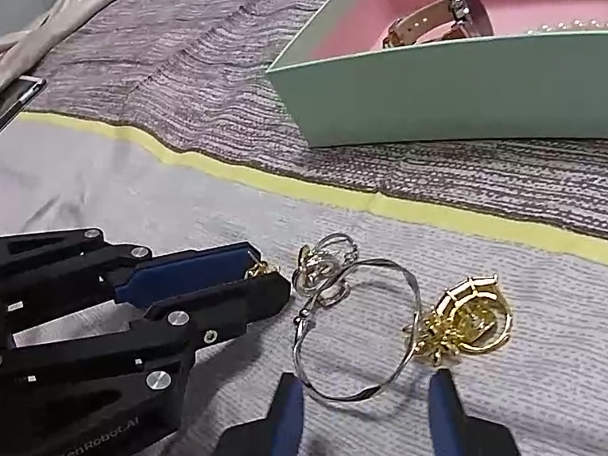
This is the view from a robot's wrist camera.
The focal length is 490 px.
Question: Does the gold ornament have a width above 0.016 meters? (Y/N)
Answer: Y

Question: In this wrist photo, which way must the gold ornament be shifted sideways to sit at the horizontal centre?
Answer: left

